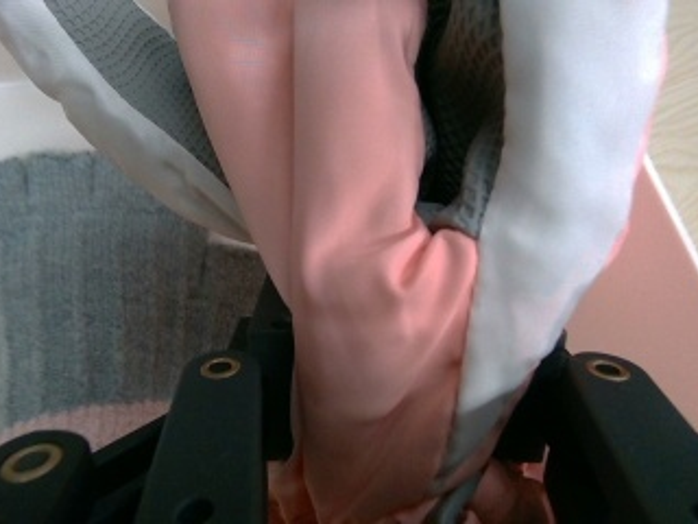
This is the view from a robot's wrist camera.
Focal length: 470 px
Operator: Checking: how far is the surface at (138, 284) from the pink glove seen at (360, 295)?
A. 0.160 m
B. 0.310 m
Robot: A
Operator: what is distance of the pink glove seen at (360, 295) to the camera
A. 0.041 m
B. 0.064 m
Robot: B
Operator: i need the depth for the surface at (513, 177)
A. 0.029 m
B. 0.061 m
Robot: B
